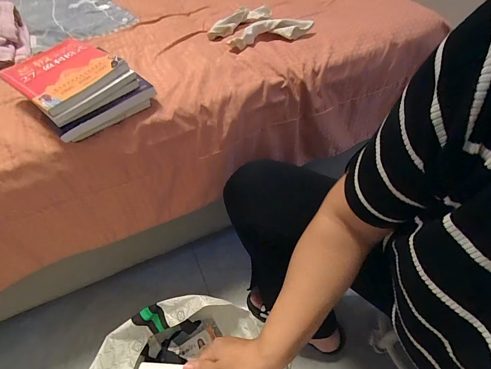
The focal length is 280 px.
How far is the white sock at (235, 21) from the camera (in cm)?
71.7
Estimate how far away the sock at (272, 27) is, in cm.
61.6
